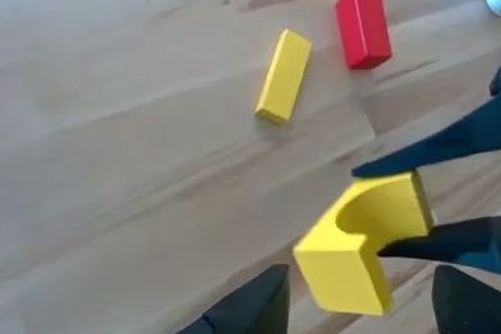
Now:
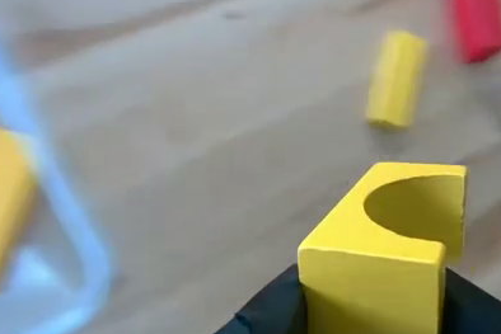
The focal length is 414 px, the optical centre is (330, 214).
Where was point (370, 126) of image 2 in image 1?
[257, 117]
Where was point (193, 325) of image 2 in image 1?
[59, 303]
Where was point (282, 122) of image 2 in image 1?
[168, 104]
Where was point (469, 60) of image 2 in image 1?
[352, 66]
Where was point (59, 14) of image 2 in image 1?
out of view
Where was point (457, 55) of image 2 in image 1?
[342, 60]
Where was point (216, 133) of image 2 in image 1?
[96, 108]
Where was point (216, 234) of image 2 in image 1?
[90, 210]
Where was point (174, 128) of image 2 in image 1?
[48, 98]
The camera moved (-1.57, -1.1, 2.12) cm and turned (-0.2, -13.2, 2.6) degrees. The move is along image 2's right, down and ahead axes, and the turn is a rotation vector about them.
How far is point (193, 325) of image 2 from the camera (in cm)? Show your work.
Same point in image 1: (59, 303)
Lens distortion: small
With the camera's turn undone = (59, 303) rotated by (0.2, 13.2, -2.6) degrees = (183, 301)
Parallax in y = 301 - 325 = -24 px
Pixels from centre = 301 - 214 = 87 px
Depth = (focal length × move down - pixels from centre × move ahead) / parallax = (414 × (-1.1) - 87 × 2.12) / (-24) = (-455.4 - 184.44) / (-24) = -639.84 / (-24) = 26.7 cm
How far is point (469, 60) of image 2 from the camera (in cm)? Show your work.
Same point in image 1: (352, 66)
Lens distortion: small
With the camera's turn undone = (352, 66) rotated by (0.2, 13.2, -2.6) degrees = (443, 56)
Parallax in x = 443 - 469 = -26 px
Pixels from centre = 443 - 330 = 113 px
Depth = (focal length × move right - pixels from centre × move ahead) / parallax = (414 × (-1.57) - 113 × 2.12) / (-26) = (-649.98 - 239.56) / (-26) = -889.54 / (-26) = 34.2 cm
